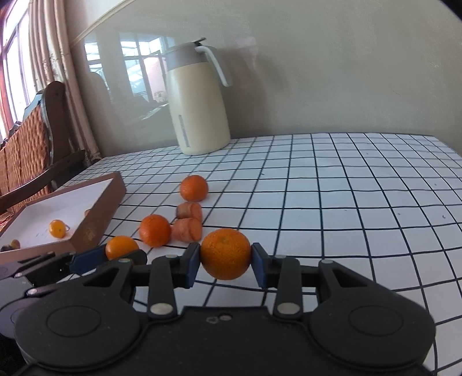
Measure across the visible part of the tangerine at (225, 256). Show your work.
True span ≈ 3.2 cm
Endpoints: (225, 228), (225, 280)
Apparent span = 280 − 228 = 52 px
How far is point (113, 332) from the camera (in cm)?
4.2
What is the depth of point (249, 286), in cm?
17.3
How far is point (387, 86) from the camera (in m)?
0.377
